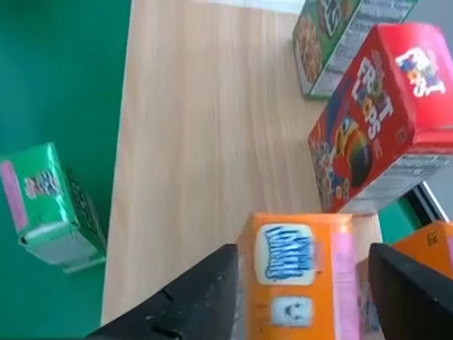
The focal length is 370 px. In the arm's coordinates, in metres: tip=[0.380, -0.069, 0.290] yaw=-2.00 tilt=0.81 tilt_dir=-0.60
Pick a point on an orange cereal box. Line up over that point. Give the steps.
Orange cereal box: at (296, 305)
Spot straight below the gripper: (296, 279)
Offset right in the image ≈ 0.000 m
Offset up in the image ≈ -0.009 m
Image right, in the arm's axes = (cos(yaw), sin(yaw)) = (cos(-2.00), sin(-2.00)) = (-0.416, -0.909)
Image up, in the arm's axes = (-sin(yaw), cos(yaw)) = (0.909, -0.416)
Move = offset right × image right + offset up × image up = 0.000 × (-0.416, -0.909) + (-0.009) × (0.909, -0.416) = (-0.008, 0.004) m
Target = tip + move = (0.380, -0.069) + (-0.008, 0.004) = (0.372, -0.065) m
Length of the move = √((-0.008)² + 0.004²) = 0.009 m
Lined up already (within 0.02 m)? 0.009 < 0.02, so yes
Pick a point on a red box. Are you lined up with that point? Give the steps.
Red box: at (393, 107)
Spot straight below the gripper: (296, 279)
Offset right in the image ≈ 0.055 m
Offset up in the image ≈ 0.091 m
Image right, in the arm's axes = (cos(yaw), sin(yaw)) = (cos(-2.00), sin(-2.00)) = (-0.416, -0.909)
Image up, in the arm's axes = (-sin(yaw), cos(yaw)) = (0.909, -0.416)
Move = offset right × image right + offset up × image up = 0.055 × (-0.416, -0.909) + 0.091 × (0.909, -0.416) = (0.060, -0.088) m
Target = tip + move = (0.380, -0.069) + (0.060, -0.088) = (0.440, -0.157) m
Length of the move = √(0.060² + (-0.088)²) = 0.107 m
Lined up (within 0.02 m)? 0.107 ≥ 0.02, so no
